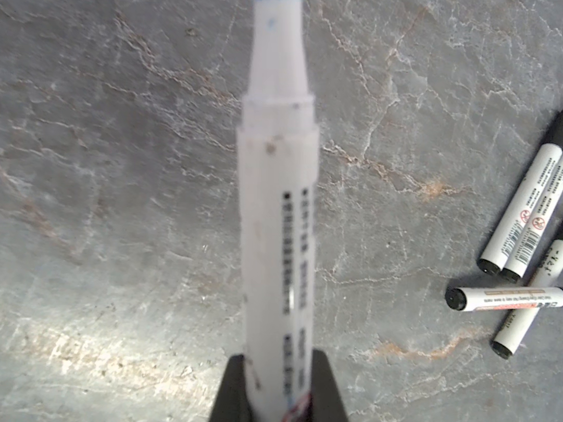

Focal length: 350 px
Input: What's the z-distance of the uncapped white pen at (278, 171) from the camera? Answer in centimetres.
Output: Around 5.4 centimeters.
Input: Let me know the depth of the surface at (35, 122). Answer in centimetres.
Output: 12.3 centimeters or so.
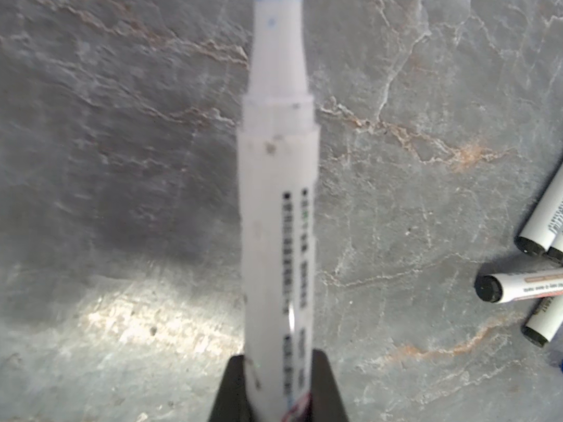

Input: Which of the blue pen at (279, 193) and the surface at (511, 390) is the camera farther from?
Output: I'd go with the surface at (511, 390).
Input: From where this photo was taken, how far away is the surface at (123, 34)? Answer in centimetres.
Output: Estimated at 9.0 centimeters.
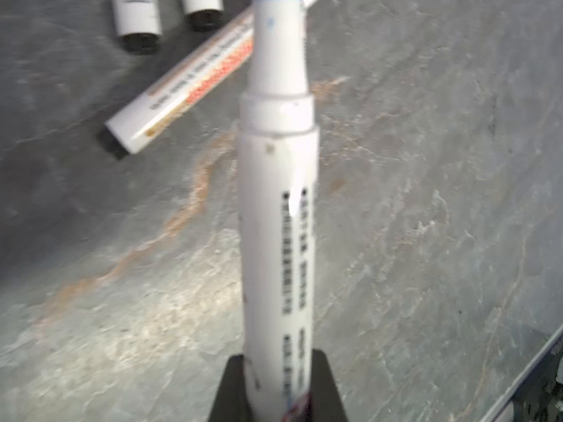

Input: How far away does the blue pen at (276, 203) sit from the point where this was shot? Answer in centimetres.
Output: Maybe 5.7 centimeters.
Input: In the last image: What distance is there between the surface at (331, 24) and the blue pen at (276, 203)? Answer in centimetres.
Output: I'd say 15.3 centimeters.
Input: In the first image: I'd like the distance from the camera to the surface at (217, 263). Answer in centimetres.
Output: 16.9 centimeters or so.
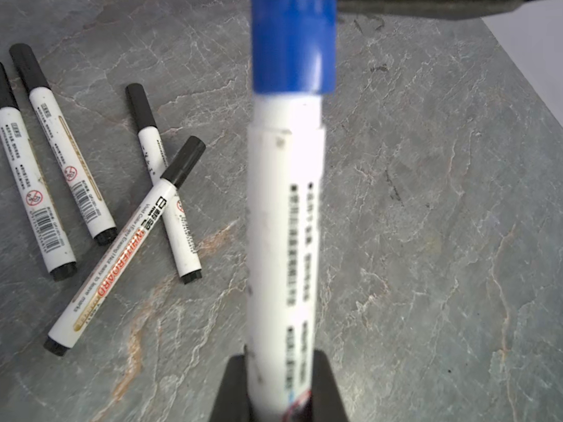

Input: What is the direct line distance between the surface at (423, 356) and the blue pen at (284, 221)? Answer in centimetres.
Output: Roughly 27.7 centimeters in a straight line.
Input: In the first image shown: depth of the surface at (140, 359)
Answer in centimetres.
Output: Estimated at 16.1 centimeters.
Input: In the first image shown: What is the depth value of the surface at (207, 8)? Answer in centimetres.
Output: 14.2 centimeters.
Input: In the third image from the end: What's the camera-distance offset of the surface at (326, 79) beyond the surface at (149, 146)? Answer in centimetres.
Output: The gap is 2.0 centimeters.
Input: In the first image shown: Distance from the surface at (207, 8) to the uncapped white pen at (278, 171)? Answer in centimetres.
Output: I'd say 11.9 centimeters.
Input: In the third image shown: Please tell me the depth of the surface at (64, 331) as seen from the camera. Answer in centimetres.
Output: About 13.4 centimeters.
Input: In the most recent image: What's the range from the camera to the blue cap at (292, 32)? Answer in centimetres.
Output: Approximately 5.0 centimeters.
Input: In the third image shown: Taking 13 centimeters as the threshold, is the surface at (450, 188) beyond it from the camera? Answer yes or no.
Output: yes
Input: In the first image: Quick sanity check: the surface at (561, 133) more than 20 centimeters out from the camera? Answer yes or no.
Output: yes
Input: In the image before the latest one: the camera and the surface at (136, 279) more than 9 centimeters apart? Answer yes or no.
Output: yes
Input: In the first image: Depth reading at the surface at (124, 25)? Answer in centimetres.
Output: I'd say 12.9 centimeters.
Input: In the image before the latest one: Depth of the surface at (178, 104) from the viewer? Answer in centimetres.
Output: The depth is 12.6 centimeters.
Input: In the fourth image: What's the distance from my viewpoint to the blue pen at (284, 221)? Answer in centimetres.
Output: Depth: 6.0 centimeters.
